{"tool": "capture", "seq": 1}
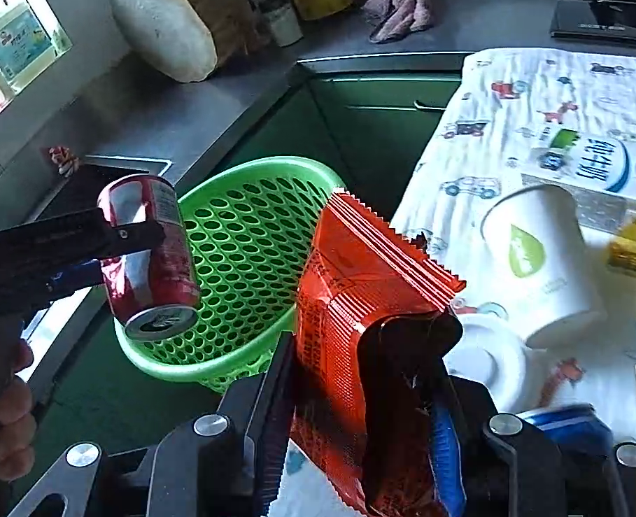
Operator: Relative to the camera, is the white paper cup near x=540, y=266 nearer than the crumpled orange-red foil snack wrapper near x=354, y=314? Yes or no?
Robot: no
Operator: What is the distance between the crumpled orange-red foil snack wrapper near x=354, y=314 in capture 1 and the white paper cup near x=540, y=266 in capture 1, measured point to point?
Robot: 16.7 cm
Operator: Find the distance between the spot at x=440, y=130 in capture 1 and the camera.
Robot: 42.1 cm
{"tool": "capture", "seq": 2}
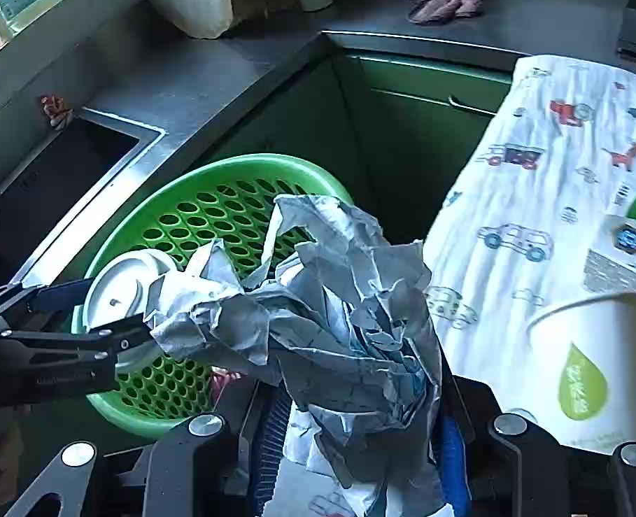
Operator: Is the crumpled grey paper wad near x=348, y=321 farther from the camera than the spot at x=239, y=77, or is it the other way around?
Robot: the spot at x=239, y=77
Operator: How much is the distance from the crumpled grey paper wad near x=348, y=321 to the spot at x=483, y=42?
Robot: 51.9 cm
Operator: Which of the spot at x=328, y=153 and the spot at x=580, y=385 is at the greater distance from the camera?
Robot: the spot at x=328, y=153
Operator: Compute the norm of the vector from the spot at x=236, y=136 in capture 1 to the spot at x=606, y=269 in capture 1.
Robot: 56.8 cm
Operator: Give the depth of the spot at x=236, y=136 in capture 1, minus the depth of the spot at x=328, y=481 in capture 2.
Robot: 44.4 cm
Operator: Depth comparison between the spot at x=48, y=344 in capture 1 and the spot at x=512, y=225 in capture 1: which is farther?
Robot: the spot at x=48, y=344 in capture 1
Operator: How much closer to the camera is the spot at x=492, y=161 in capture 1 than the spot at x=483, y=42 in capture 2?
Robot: 11.1 cm
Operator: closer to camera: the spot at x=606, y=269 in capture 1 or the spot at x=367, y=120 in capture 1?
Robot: the spot at x=606, y=269 in capture 1
